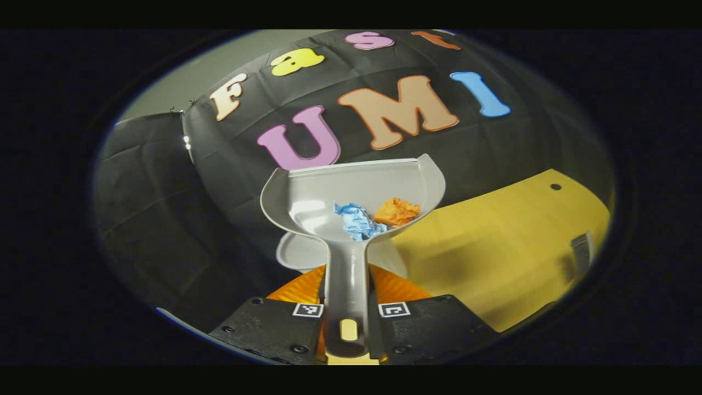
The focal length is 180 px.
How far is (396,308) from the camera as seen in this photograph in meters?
0.067

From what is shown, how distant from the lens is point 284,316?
0.193ft

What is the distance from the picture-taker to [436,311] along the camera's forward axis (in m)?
0.058

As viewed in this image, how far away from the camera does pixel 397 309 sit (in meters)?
0.066

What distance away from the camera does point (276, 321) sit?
5.4 centimetres

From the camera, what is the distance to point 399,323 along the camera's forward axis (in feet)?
0.180

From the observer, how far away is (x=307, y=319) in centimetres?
5.9

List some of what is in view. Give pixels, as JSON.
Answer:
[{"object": "crumpled blue paper ball", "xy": [356, 220]}, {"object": "crumpled orange paper ball", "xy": [397, 212]}, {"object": "grey plastic dustpan", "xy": [351, 197]}]
